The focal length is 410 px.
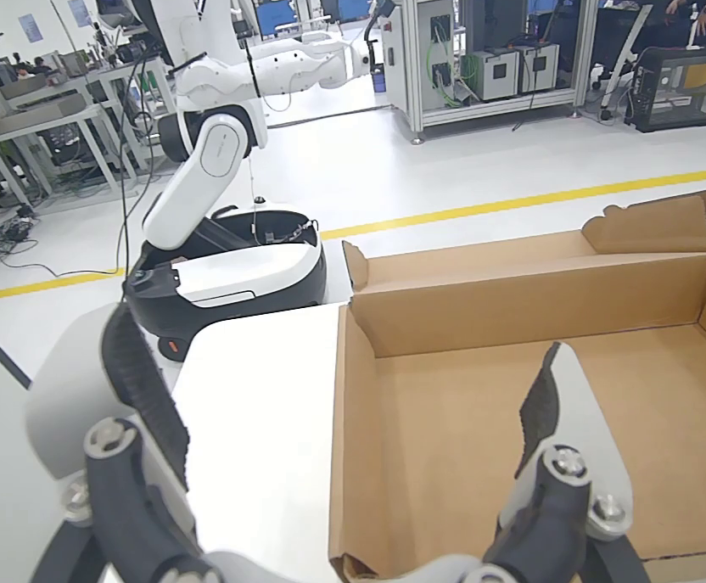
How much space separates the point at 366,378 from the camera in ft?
1.079

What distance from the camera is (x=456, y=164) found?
2.573 m

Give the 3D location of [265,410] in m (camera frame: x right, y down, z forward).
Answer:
(-0.082, 0.111, 0.368)

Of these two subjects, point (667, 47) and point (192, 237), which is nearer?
point (192, 237)

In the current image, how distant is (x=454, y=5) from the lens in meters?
2.668

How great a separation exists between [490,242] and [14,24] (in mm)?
5996

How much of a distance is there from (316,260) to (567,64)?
2675 mm

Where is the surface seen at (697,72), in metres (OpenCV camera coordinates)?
(2.140, -1.367, 2.528)

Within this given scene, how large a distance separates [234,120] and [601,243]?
1.034 metres

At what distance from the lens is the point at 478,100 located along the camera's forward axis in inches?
116.88

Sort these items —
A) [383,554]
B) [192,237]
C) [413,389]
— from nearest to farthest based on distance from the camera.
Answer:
[383,554]
[413,389]
[192,237]

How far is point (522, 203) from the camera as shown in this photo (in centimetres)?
210.4

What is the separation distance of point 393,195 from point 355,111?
176.5 cm

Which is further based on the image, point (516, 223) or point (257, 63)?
point (516, 223)

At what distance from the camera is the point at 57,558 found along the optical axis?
0.069m

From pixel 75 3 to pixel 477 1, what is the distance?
4096mm

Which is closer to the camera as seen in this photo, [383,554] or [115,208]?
[383,554]

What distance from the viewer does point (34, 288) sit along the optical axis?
2.234m

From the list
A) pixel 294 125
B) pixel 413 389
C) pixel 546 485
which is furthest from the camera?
pixel 294 125

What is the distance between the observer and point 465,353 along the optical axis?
37.2 centimetres

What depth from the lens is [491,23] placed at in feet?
9.733

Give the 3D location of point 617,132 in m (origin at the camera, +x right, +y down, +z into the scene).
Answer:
(1.669, -1.002, 2.623)

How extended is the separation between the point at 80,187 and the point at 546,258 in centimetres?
402.8
